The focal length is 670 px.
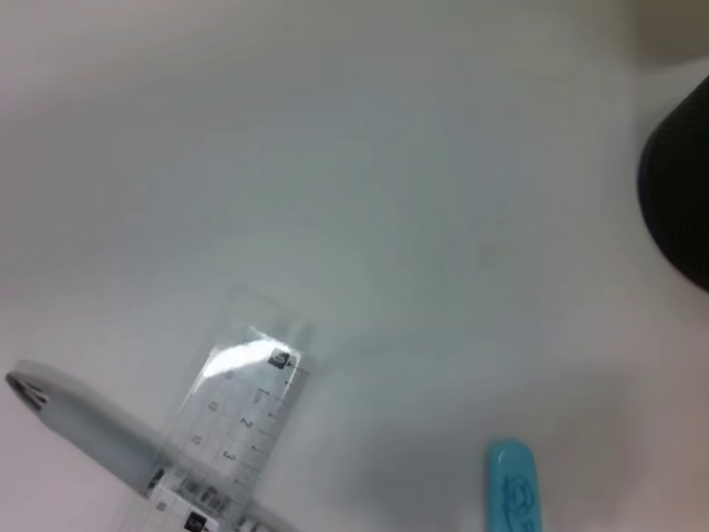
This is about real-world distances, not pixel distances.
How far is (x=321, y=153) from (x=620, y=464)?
0.139m

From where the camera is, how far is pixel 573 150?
23.8 centimetres

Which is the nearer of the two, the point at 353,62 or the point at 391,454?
the point at 391,454

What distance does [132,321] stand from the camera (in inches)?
8.33

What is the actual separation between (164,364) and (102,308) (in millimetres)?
27

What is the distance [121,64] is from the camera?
0.775ft

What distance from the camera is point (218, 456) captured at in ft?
0.642

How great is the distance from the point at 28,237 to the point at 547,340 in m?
0.170

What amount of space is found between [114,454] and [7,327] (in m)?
0.054

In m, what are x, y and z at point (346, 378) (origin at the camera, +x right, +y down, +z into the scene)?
(-0.005, 0.035, 0.211)

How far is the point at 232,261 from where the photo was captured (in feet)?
0.719

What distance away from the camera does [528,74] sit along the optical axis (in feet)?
0.804

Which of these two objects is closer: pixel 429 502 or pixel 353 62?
pixel 429 502

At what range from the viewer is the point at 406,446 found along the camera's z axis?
0.677 ft

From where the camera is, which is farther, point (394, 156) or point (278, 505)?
point (394, 156)

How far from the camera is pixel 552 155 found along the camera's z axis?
9.32 inches

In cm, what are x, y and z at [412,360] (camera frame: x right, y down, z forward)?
(1.6, 3.0, 21.4)

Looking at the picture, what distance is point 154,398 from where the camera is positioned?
0.205 metres

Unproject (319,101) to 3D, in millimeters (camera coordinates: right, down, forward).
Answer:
(-15, -59, 237)

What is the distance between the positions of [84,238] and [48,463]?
7.0cm

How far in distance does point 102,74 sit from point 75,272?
2.80 inches
